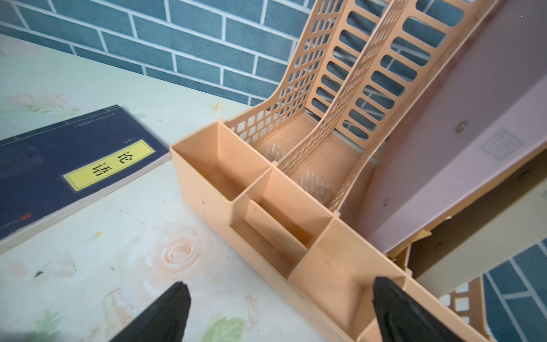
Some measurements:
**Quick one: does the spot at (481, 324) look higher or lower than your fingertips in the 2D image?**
In the 2D image, the spot at (481, 324) appears lower than the fingertips.

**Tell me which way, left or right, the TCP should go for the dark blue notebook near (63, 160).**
For alignment with the dark blue notebook near (63, 160), the direction of travel is left.

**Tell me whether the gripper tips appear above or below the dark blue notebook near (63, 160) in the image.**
In the image, the gripper tips are below the dark blue notebook near (63, 160).

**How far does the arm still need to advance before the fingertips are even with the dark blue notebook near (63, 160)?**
The gripper's remaining advance to be level with the dark blue notebook near (63, 160) is 152 millimeters.

